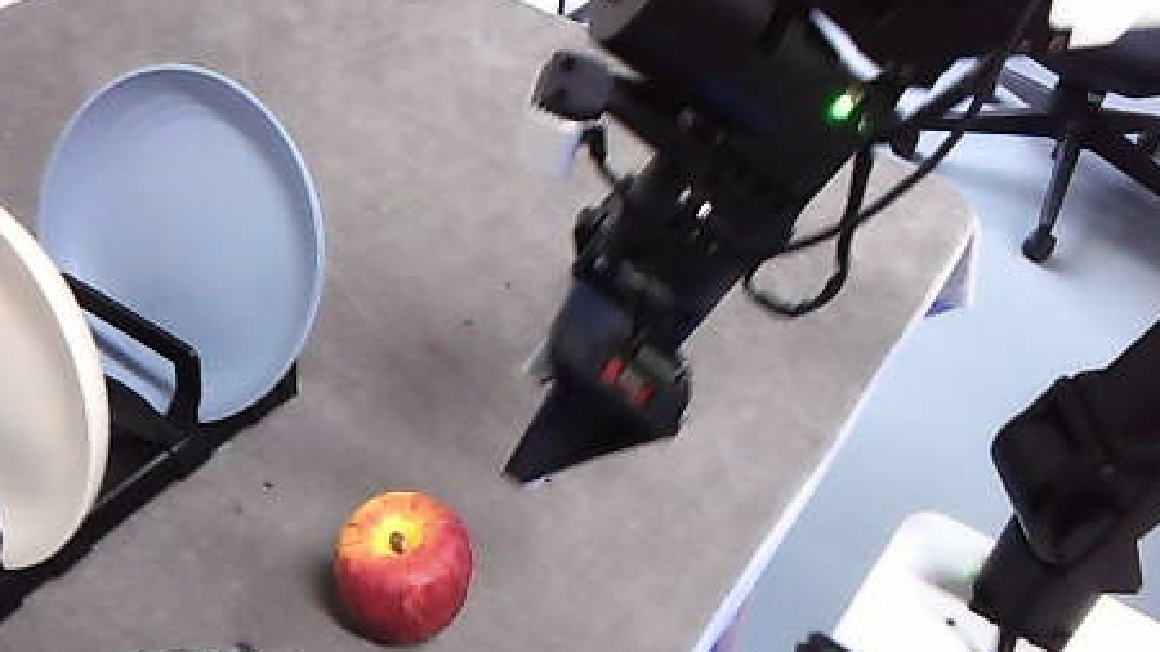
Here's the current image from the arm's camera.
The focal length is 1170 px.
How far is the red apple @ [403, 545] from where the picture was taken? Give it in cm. 57.9 centimetres
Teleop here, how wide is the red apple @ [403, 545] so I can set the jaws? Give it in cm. 6.7 centimetres
